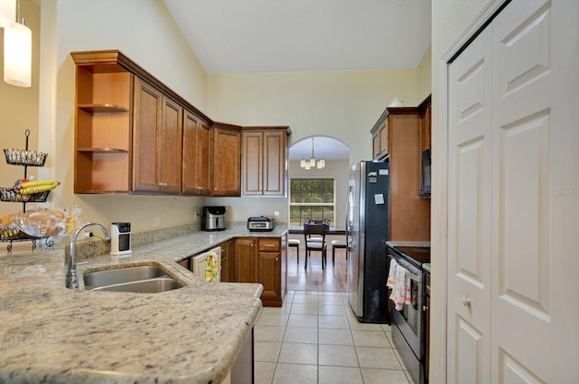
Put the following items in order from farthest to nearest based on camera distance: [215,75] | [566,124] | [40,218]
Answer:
[215,75]
[40,218]
[566,124]

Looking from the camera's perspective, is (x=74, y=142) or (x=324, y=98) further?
(x=324, y=98)

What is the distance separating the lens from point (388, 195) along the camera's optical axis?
9.73ft

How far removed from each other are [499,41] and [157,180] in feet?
7.86

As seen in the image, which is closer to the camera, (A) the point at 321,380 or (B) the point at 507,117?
(B) the point at 507,117

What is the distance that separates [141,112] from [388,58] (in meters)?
3.28

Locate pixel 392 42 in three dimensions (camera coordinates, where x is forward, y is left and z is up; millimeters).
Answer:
(3503, -1331, 1919)

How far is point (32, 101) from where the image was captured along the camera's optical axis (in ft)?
7.46

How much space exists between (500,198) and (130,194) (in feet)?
7.33

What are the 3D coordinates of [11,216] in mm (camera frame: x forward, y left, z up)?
(1543, 1580, -139)

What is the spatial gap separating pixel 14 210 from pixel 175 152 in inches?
49.8

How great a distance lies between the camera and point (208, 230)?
3.82 meters

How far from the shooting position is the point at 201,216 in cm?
400

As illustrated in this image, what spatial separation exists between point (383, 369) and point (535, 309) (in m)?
1.71

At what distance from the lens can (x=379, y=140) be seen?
11.1 feet

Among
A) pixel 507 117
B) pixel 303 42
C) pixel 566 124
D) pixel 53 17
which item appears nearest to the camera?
pixel 566 124

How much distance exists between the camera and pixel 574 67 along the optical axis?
75 centimetres

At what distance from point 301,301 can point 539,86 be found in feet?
11.1

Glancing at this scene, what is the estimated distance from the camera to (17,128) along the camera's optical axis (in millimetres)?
2193

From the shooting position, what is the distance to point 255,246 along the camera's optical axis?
11.3 feet

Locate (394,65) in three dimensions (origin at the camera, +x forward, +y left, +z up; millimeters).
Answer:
(3933, -1521, 1835)

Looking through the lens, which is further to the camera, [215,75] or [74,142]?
[215,75]

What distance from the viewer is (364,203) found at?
10.0 ft
